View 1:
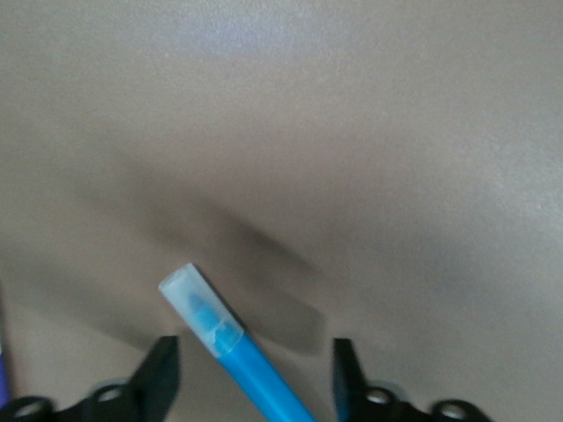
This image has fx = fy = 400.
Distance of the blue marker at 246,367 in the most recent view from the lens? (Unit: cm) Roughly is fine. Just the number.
16
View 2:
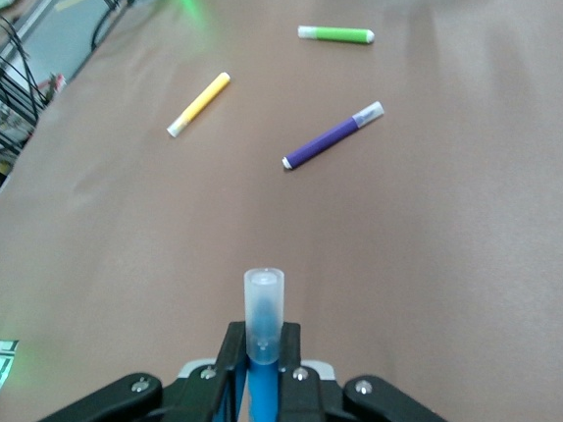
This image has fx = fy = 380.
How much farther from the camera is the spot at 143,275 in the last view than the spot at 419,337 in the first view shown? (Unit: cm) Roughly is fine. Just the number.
29
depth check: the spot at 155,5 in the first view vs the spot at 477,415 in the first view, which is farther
spot at 155,5 in the first view
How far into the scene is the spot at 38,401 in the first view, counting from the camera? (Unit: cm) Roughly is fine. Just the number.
12
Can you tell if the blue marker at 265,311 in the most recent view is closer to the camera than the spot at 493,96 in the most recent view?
Yep.
